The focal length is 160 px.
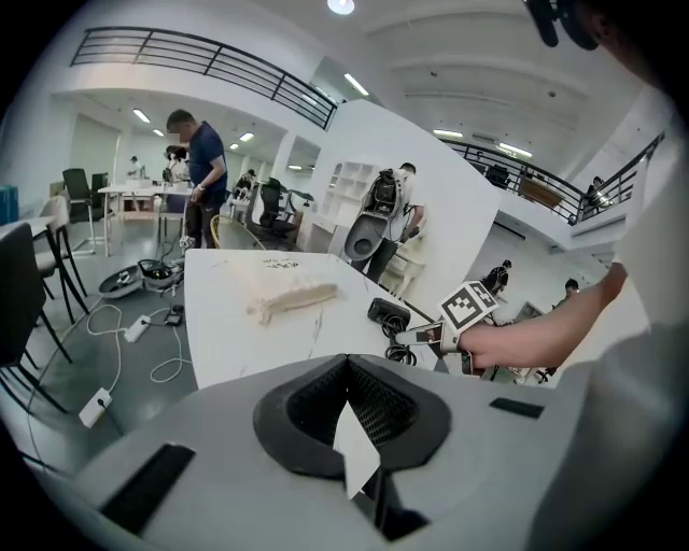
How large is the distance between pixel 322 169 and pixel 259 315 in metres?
4.127

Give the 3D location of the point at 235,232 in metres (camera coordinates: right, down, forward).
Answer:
(-2.179, -0.835, 2.799)

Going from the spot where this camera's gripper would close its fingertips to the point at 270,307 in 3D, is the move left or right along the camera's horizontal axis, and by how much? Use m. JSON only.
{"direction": "left", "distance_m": 0.175}

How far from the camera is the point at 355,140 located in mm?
2851

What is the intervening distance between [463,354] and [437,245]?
2290 mm

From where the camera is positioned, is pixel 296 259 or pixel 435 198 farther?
pixel 435 198

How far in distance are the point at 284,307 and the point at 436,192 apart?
8.610 feet

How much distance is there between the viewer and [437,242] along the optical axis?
2146mm

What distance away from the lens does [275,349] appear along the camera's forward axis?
27.5 centimetres

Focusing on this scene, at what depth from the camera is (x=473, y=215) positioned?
5.958 ft

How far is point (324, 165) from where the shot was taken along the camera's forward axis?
343.1cm

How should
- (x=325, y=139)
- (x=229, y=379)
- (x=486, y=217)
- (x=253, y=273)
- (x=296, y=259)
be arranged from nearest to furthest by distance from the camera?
1. (x=229, y=379)
2. (x=253, y=273)
3. (x=296, y=259)
4. (x=486, y=217)
5. (x=325, y=139)

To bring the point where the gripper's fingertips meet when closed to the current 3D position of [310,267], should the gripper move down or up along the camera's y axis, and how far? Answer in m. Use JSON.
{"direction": "up", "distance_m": 0.085}

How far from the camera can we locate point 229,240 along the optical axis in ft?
7.909

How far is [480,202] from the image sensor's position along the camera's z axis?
172.8 cm

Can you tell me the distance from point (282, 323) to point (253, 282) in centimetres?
13.4

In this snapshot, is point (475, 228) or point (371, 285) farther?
point (475, 228)

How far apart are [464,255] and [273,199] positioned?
3209mm

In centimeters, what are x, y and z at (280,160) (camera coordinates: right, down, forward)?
(-150.7, -265.1, 315.8)

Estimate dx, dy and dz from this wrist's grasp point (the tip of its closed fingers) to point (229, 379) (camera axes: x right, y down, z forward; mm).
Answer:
(-182, 104, 79)

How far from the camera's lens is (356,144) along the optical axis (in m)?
2.844

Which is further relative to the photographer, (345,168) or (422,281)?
(345,168)

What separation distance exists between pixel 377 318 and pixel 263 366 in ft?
1.051

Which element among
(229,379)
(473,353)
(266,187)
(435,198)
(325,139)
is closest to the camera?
(229,379)

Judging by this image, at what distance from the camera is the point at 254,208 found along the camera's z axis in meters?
2.824

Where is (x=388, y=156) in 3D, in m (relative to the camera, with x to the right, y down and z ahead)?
(0.758, -2.123, 2.477)

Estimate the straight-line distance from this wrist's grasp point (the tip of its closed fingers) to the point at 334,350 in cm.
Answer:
24.5
